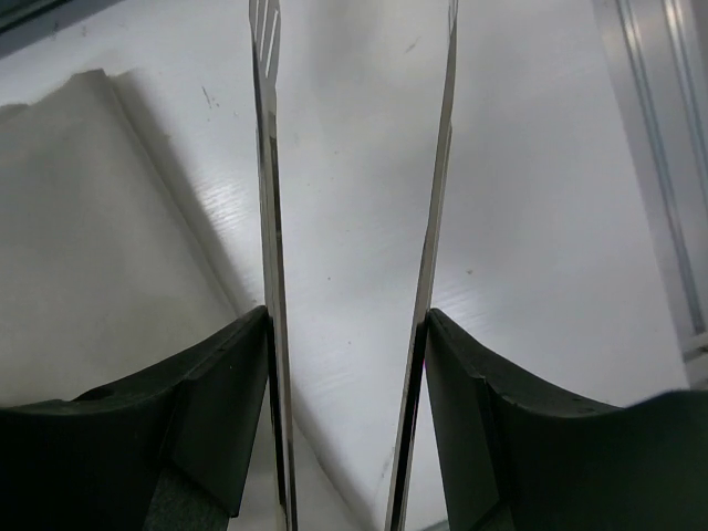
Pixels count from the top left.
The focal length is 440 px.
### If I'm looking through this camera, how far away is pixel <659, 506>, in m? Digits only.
0.035

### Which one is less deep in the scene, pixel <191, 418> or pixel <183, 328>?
pixel <191, 418>

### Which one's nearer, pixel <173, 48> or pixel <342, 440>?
pixel <173, 48>

